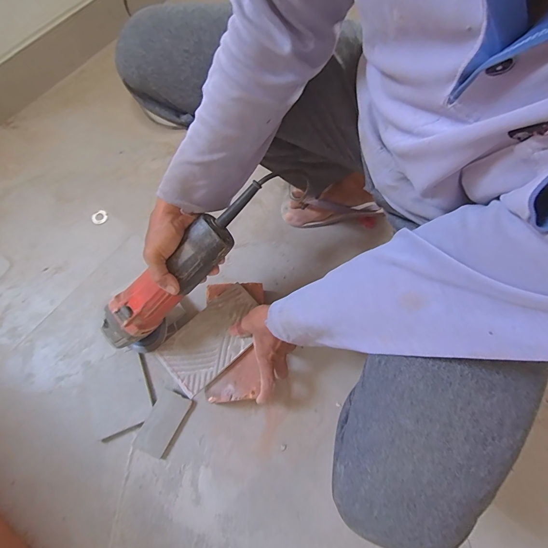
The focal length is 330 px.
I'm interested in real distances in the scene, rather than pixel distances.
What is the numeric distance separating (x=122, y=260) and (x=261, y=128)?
0.396m

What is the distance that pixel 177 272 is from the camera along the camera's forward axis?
16.33 inches

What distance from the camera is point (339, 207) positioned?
61.6 cm

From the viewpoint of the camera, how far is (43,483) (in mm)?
498

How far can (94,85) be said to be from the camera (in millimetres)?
764

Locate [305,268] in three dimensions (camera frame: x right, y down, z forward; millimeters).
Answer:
(60, -10, 624)

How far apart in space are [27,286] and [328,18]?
24.70 inches

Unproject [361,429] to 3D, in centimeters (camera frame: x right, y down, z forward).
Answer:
(7.9, 14.1, 30.0)

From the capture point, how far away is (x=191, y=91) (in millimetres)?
392

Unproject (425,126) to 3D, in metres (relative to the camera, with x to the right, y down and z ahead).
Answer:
(0.110, -0.107, 0.239)

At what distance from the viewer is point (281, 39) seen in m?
0.301

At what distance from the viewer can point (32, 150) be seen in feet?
2.278

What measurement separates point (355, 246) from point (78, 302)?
524 millimetres

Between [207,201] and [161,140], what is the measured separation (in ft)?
1.306

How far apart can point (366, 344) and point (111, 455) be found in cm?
44.1

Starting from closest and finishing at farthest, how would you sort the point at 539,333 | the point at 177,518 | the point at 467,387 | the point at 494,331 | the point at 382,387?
1. the point at 539,333
2. the point at 494,331
3. the point at 467,387
4. the point at 382,387
5. the point at 177,518

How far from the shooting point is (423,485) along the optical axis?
0.255 meters

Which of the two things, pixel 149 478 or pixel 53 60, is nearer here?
pixel 149 478

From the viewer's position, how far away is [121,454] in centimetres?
51.1

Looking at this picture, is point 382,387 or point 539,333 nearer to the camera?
point 539,333

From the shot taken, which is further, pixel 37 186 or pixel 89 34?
pixel 89 34

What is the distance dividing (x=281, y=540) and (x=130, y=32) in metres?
0.687

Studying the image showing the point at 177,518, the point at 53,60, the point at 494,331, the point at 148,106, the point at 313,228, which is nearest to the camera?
the point at 494,331
